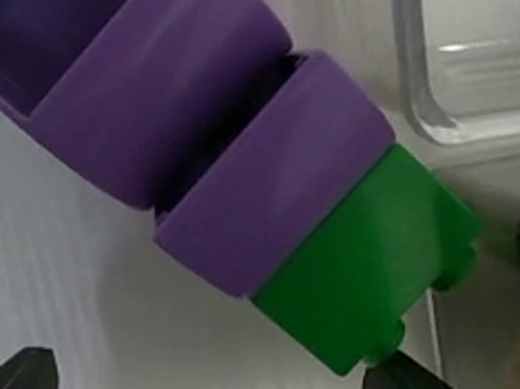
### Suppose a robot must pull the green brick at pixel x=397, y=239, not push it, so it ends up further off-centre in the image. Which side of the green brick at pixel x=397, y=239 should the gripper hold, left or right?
right

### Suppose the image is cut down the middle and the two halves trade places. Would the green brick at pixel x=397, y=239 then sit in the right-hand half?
no

